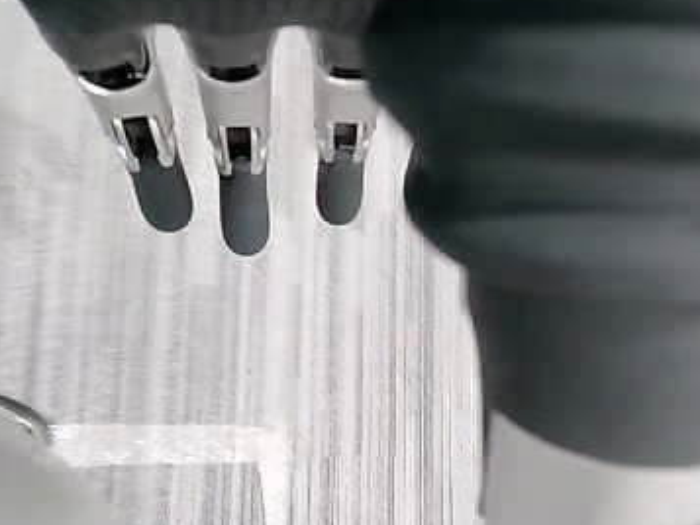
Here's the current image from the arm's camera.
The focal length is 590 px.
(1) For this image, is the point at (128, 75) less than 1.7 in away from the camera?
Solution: no
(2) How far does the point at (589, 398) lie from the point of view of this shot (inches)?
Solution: 3.9 in
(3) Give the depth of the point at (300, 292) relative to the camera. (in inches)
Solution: 26.9 in
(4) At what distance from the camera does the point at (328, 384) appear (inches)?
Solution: 27.0 in
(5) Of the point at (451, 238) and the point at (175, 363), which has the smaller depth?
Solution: the point at (451, 238)
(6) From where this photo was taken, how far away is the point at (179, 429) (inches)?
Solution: 22.0 in
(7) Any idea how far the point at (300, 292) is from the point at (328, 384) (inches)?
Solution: 4.5 in
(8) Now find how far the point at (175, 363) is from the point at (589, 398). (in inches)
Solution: 20.5 in
